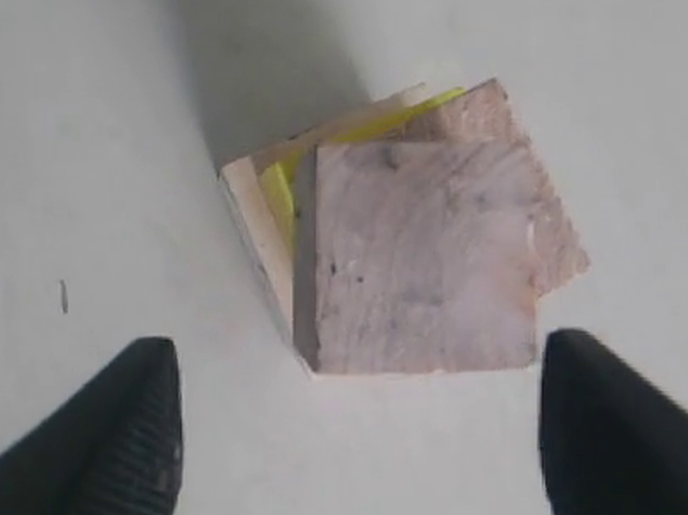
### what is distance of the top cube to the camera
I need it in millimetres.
144 millimeters

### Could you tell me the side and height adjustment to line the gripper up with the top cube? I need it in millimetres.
11 millimeters to the right; 8 millimeters up

